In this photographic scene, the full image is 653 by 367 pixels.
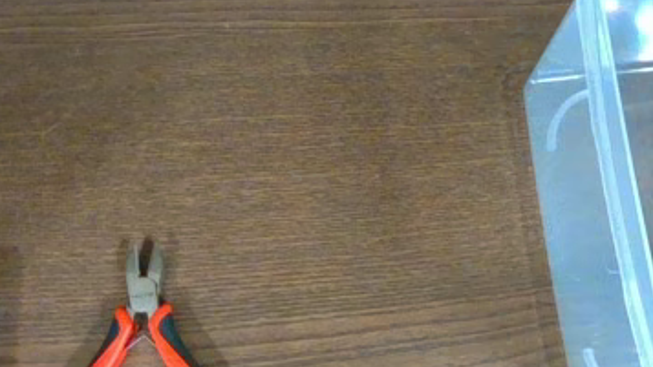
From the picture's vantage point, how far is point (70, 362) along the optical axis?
0.842ft

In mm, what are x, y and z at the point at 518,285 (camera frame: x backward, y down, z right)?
(-261, 46, 85)

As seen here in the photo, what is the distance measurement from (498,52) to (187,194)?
0.16 metres

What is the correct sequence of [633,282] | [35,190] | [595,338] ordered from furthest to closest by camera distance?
[35,190]
[595,338]
[633,282]

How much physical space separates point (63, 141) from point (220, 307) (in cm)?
10.9

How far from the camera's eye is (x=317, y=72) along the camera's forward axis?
28.8 centimetres

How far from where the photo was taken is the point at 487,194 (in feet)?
0.89

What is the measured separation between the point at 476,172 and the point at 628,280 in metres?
0.12

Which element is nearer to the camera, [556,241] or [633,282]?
[633,282]

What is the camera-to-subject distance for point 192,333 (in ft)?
0.85

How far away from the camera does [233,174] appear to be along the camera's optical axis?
10.88 inches

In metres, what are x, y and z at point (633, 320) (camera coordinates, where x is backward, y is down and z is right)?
(-0.158, 0.037, 0.084)

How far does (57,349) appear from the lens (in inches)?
10.17

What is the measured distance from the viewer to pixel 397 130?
28.0 centimetres

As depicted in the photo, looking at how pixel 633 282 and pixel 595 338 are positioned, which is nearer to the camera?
pixel 633 282

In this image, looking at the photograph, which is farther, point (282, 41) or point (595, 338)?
point (282, 41)

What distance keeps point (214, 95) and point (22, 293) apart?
0.12m

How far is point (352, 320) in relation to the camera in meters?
0.26

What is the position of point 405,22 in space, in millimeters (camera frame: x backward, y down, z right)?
(-293, -78, 38)

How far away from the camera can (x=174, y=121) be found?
0.929ft

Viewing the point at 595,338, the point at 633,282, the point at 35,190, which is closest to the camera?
the point at 633,282

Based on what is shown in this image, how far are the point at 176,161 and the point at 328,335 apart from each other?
0.11 meters

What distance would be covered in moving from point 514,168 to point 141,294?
0.580 ft
